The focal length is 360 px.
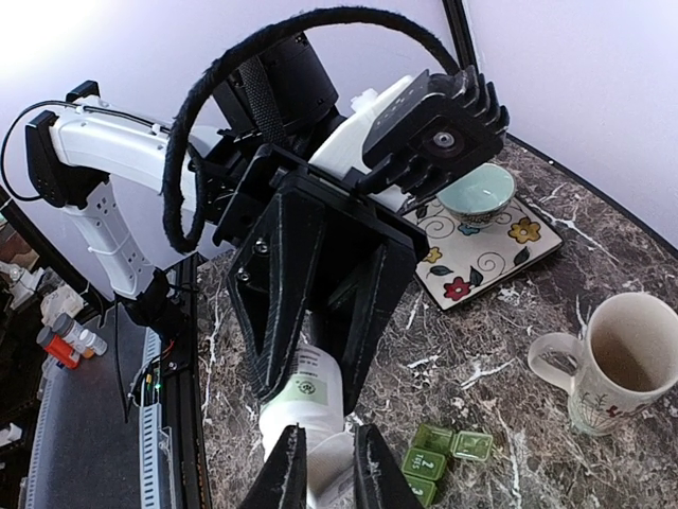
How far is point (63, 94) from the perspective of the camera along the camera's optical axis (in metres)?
0.500

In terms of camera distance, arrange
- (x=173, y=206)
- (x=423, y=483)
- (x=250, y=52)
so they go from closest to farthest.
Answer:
(x=250, y=52)
(x=173, y=206)
(x=423, y=483)

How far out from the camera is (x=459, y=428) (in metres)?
0.344

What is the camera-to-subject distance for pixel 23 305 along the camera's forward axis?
1013 millimetres

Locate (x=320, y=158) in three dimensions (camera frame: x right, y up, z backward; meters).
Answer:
(-0.004, 0.046, -0.169)

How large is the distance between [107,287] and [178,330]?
0.327 metres

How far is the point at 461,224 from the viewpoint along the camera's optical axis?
0.536m

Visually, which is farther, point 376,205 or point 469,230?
point 469,230

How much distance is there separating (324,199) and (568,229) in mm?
467

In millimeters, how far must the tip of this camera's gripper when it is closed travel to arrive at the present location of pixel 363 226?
93

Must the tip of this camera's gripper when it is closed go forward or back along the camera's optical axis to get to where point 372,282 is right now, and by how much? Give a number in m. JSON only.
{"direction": "forward", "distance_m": 0.056}

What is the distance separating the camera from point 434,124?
4.42 inches

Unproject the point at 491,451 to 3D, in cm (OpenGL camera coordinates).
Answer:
(16.7, -20.2, -31.2)

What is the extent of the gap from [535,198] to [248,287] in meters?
0.526

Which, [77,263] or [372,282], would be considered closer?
[372,282]

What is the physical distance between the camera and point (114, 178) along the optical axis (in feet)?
2.118

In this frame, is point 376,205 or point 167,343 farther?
point 167,343

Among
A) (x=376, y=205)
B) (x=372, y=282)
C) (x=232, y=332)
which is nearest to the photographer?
(x=372, y=282)

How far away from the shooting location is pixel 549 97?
20.18 inches

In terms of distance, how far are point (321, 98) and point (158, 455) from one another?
52.0 cm

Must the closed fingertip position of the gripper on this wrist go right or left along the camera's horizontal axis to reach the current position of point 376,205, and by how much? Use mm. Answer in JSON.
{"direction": "right", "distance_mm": 23}

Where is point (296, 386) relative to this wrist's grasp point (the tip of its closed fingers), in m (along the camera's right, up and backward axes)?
(-0.011, 0.009, -0.021)

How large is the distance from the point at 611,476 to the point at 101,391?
0.806 m

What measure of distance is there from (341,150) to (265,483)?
14.0 cm

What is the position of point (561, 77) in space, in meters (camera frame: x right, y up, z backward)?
(0.378, 0.288, -0.458)

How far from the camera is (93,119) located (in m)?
0.275

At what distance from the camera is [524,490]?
0.883ft
